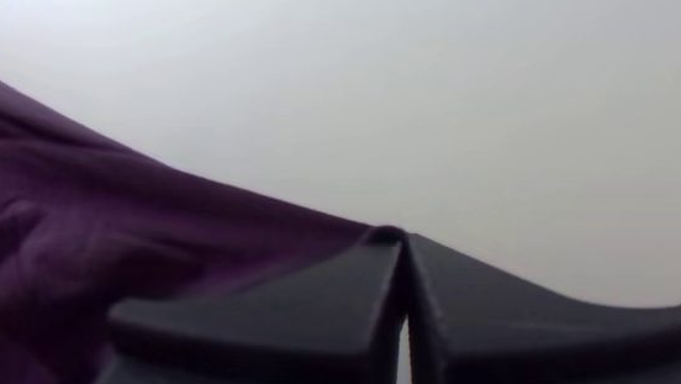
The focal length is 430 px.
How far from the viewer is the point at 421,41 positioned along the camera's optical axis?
50.9cm

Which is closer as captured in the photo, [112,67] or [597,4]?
[597,4]

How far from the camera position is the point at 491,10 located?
48.1cm

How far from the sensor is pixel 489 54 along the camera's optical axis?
492 millimetres

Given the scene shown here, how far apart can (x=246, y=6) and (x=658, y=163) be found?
625 mm

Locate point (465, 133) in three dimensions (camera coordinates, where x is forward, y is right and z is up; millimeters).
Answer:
(517, 158, 72)

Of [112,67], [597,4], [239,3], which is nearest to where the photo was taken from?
[597,4]

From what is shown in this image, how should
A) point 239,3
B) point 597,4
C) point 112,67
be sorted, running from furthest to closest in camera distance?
point 112,67 → point 239,3 → point 597,4

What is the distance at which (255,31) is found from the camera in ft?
1.833

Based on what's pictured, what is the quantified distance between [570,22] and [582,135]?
0.151 m

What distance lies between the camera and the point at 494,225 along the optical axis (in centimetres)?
52.9

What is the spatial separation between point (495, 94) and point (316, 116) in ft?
0.774

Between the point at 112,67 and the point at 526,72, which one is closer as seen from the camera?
the point at 526,72

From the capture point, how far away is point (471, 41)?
49.4cm

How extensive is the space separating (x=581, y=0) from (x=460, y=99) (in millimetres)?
217

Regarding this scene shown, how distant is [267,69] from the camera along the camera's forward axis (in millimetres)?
564

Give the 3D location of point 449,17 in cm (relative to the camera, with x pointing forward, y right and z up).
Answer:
(49.5, 13.6, 22.1)

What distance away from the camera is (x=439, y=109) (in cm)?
52.0

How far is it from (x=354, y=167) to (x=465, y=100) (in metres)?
0.168

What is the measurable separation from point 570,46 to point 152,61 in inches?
24.33

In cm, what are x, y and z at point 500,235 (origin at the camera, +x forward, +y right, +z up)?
(53.0, 20.8, -6.1)

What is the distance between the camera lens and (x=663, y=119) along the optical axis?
44.8 cm
